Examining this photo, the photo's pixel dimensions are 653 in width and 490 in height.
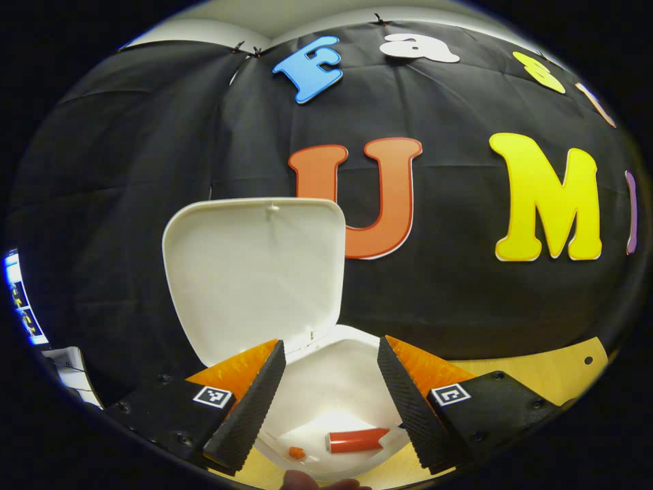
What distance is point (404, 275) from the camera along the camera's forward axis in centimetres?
41.6

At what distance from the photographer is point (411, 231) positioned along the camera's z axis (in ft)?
1.329

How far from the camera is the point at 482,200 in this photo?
331 mm

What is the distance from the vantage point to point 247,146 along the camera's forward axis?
1.692 ft

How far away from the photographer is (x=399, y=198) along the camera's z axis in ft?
1.347

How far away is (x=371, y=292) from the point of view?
44.3cm

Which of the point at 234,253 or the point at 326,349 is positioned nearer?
the point at 234,253

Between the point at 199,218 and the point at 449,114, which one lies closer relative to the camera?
the point at 199,218

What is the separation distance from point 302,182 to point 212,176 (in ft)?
0.995

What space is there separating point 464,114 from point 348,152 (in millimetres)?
292

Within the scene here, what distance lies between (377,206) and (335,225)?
223mm

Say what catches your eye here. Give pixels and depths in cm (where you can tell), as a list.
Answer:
- lid (256,279): 18.5 cm
- small orange scrap (296,452)
- pop can (357,441)
- open garbage bin (338,361): 25.7 cm

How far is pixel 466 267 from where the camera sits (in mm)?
359

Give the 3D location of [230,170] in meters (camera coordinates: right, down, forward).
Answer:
(-0.267, -0.236, 0.533)

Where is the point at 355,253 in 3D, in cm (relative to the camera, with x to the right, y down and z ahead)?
(6.0, 2.0, 44.6)

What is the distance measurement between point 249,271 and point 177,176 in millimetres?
525

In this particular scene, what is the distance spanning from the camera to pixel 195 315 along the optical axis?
0.146 metres

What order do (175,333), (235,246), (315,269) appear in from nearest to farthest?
1. (235,246)
2. (315,269)
3. (175,333)
